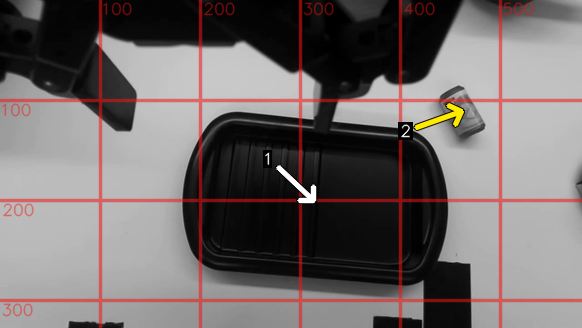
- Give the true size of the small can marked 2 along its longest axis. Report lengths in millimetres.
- Approximately 55 mm.
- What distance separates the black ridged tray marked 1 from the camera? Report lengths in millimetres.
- Approximately 338 mm.
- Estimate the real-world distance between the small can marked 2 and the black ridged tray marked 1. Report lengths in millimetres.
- Approximately 183 mm.
